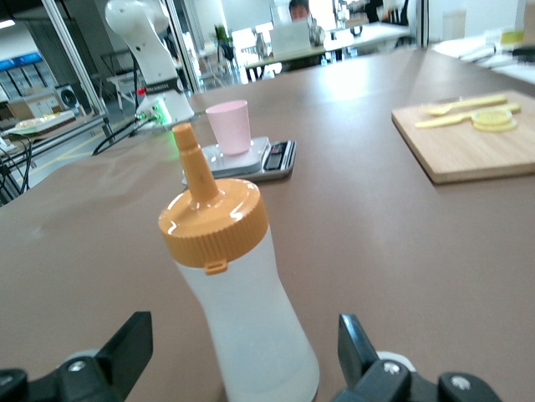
Q1. If the translucent whitish squeeze bottle stays put, does the pink cup need a nudge closer to the camera or farther from the camera to meet it?
A) farther
B) closer
A1. B

Q2. is the robot hand on the right or left of the pink cup in this shot?
A) left
B) right
A2. B

Q3. Is the gripper to the left or right of the translucent whitish squeeze bottle in the image?
A) left
B) right
A3. B

